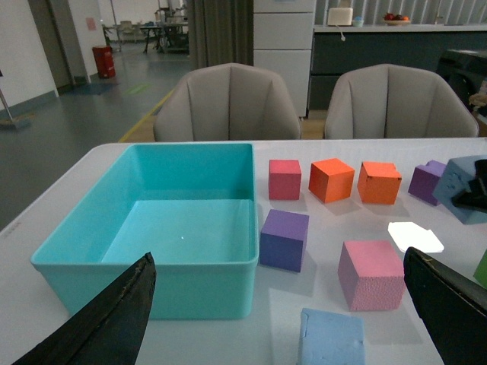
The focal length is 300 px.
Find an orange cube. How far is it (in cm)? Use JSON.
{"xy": [330, 176], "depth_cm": 54.5}
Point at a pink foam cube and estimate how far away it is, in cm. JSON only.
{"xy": [370, 271], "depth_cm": 34.2}
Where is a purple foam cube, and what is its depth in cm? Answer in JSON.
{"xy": [284, 230], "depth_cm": 40.8}
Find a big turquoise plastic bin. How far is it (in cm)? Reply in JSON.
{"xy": [178, 201], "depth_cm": 58.4}
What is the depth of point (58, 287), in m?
0.322
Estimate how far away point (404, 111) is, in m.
1.026
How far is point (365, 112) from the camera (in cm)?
102.7
